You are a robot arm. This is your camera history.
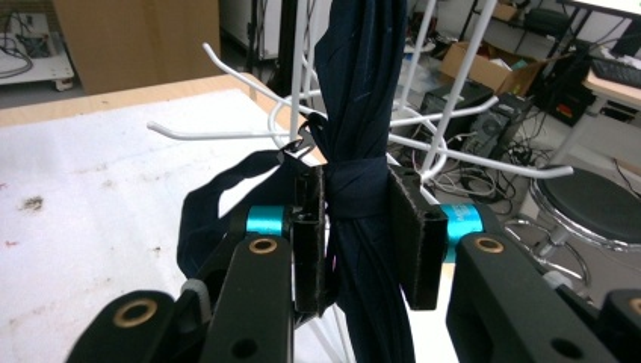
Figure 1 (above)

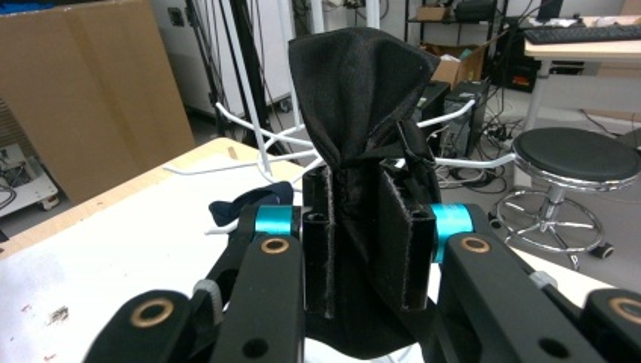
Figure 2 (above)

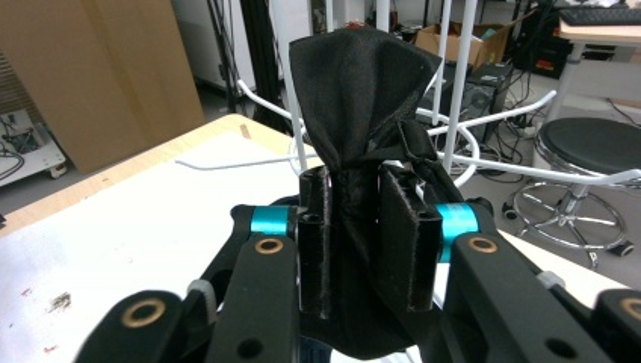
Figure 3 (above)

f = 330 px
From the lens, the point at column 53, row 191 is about 1.64 m away.
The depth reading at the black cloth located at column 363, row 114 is 0.10 m.
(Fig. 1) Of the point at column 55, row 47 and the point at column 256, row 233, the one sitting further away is the point at column 55, row 47.
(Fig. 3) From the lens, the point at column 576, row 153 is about 0.89 m away.
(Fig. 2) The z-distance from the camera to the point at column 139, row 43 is 1.68 m.
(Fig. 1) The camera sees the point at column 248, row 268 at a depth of 0.06 m.
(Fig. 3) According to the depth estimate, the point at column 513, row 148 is 1.63 m from the camera.
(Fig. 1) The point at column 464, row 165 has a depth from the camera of 1.69 m.
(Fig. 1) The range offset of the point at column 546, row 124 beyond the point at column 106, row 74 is 0.57 m.
